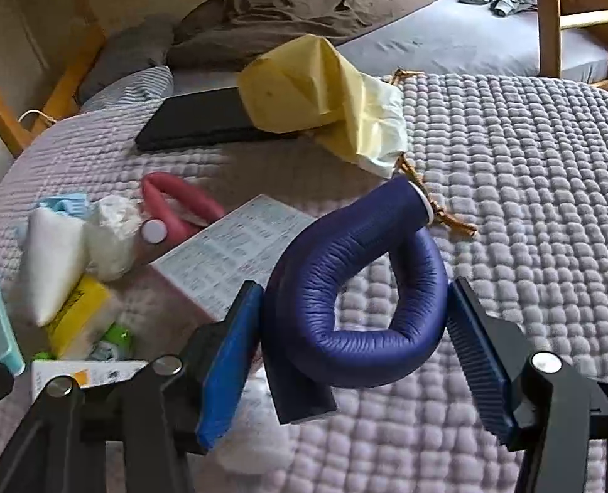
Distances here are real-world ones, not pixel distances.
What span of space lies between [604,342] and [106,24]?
8.118ft

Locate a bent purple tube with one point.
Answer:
(370,277)

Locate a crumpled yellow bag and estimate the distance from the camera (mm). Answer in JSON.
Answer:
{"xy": [326, 101], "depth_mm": 213}

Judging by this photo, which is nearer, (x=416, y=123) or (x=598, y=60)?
(x=416, y=123)

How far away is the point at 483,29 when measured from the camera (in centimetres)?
110.0

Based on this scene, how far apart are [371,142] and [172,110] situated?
21.0cm

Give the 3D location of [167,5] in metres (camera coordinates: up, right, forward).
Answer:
(1.344, -0.844, 1.831)

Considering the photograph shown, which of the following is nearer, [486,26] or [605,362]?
[605,362]

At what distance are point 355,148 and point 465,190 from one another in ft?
0.24

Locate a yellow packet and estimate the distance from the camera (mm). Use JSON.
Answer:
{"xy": [81, 320], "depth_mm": 184}

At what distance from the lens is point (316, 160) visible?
0.870 ft

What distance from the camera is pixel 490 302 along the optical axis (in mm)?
174

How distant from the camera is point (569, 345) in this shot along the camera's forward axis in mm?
148

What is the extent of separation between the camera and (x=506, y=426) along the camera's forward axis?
6.3cm

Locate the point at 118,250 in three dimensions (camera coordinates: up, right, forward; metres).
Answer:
(-0.005, -0.109, 0.209)

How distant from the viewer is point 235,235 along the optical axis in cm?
20.2

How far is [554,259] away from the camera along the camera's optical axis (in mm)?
176

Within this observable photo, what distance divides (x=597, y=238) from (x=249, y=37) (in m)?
1.36

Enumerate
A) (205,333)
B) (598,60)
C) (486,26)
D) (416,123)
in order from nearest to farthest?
1. (205,333)
2. (416,123)
3. (598,60)
4. (486,26)

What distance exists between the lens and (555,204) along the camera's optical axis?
7.68 inches
